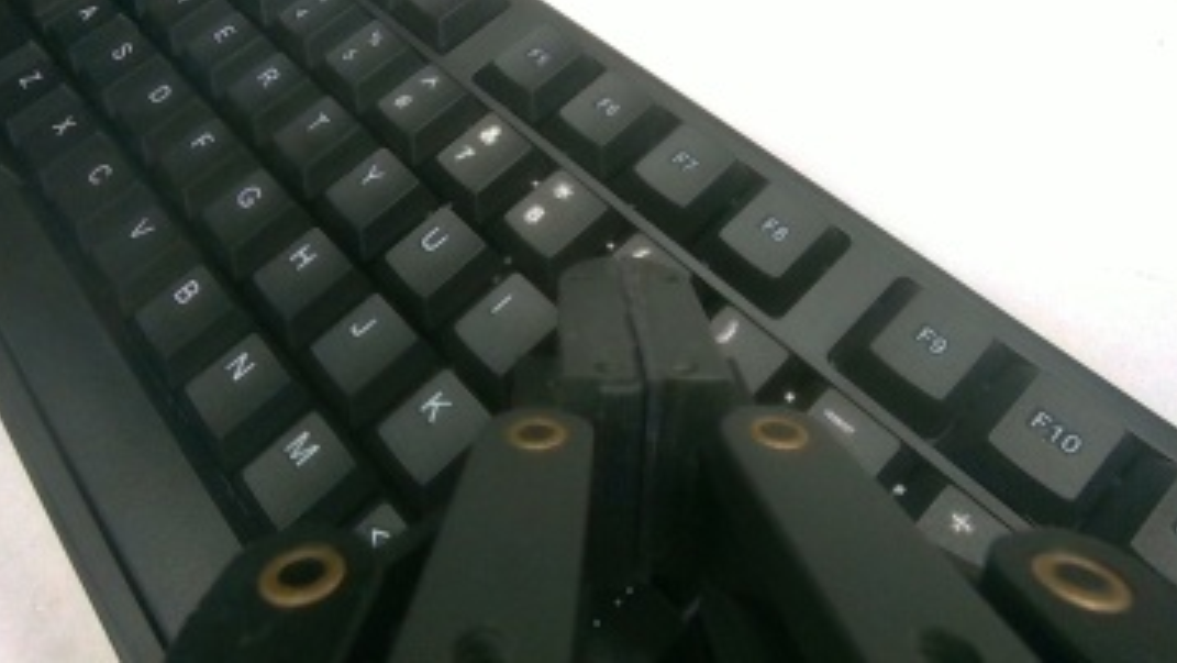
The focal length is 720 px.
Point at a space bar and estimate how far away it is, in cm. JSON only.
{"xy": [173, 539], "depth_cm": 10.5}
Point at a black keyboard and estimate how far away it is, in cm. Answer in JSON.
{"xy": [258, 153], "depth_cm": 14.2}
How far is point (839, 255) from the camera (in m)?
0.114
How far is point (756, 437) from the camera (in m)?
0.067
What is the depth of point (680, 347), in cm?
7.8
